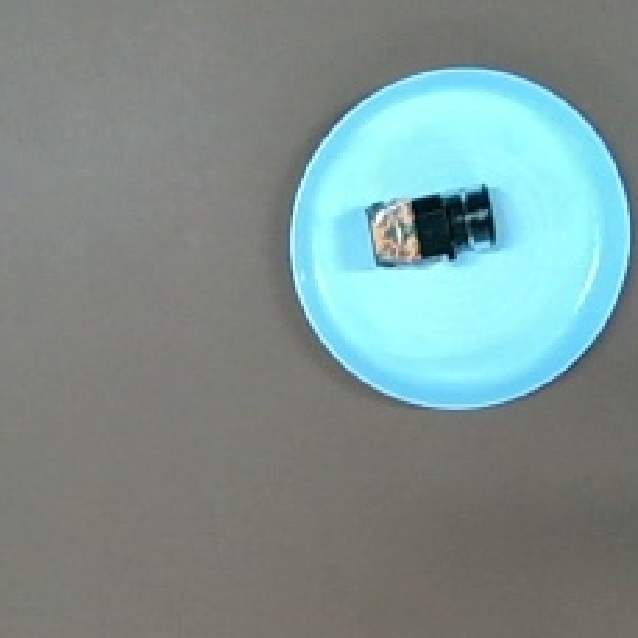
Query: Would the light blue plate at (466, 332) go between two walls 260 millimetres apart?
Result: Yes.
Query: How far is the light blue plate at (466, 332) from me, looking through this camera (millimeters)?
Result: About 615 millimetres.
